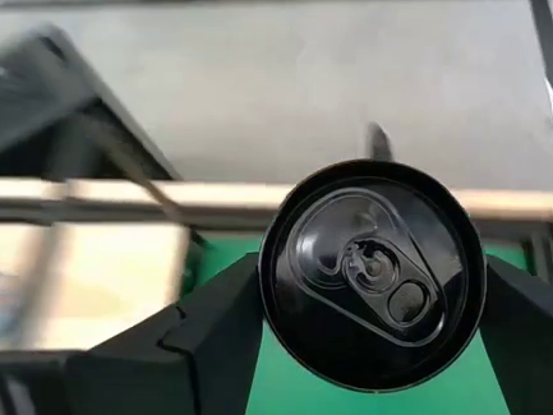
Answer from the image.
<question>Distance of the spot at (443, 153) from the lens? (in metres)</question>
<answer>1.29</answer>
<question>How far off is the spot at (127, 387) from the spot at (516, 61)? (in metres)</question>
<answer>1.68</answer>
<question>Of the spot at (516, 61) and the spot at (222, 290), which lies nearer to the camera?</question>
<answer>spot at (222, 290)</answer>
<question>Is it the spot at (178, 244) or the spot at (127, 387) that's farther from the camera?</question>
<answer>spot at (178, 244)</answer>
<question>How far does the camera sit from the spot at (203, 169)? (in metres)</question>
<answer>1.42</answer>
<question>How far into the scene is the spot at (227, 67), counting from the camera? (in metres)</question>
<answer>1.59</answer>
